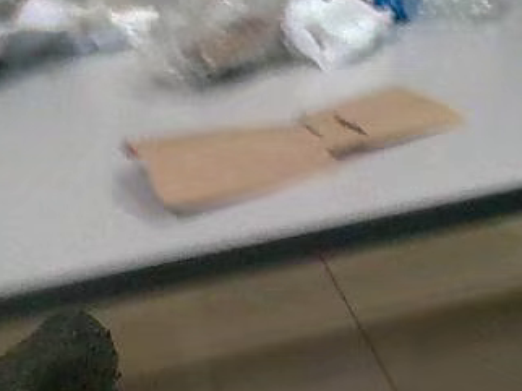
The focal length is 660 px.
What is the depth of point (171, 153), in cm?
32.4
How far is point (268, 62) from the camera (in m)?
0.437
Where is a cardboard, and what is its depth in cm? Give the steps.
Pixel: (214, 167)
Edges: (150, 178), (456, 115)
Apparent size = sqrt((456 - 150)^2 + (178 - 115)^2) = 312 px
True size ≈ 16.2 cm
Depth = focal length * true size / apparent size = 660 * 16.2 / 312 = 34.3 cm
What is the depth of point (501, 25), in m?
0.468
